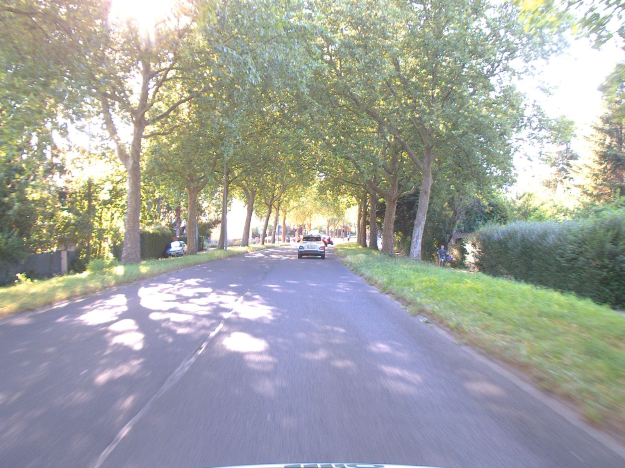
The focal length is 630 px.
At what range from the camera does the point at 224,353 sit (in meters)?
8.08

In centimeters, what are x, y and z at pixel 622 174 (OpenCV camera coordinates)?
(2723, -496, 5592)

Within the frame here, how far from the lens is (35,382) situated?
639 cm

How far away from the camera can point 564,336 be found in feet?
28.1

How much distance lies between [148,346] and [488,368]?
442 centimetres

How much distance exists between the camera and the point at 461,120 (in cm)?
3071

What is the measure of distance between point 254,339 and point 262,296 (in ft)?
21.4

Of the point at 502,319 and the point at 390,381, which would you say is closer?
the point at 390,381

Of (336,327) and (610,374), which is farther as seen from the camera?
(336,327)

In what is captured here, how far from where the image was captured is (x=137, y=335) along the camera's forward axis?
9.38 m

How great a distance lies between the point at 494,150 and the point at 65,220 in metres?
21.9

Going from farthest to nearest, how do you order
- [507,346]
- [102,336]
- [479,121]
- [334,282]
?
[479,121] → [334,282] → [102,336] → [507,346]

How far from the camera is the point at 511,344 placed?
8.26 metres

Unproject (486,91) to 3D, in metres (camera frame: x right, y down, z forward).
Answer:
(8.75, -6.86, 31.95)

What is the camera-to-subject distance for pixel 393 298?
51.5 feet

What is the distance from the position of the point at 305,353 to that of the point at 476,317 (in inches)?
153

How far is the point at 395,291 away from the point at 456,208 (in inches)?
1488

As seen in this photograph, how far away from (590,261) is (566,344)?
16631 millimetres

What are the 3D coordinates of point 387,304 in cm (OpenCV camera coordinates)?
(169, 153, 1430)

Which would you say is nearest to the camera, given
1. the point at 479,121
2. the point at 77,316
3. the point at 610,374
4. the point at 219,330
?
the point at 610,374

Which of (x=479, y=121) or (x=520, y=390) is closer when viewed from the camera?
(x=520, y=390)

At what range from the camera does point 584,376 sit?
633cm

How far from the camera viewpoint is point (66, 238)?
34543 mm
